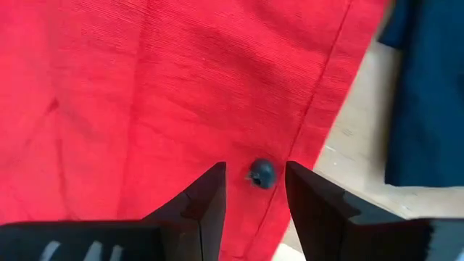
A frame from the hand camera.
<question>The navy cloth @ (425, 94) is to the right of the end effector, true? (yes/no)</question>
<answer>yes</answer>
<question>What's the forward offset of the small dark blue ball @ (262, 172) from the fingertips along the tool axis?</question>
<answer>~0.4in</answer>
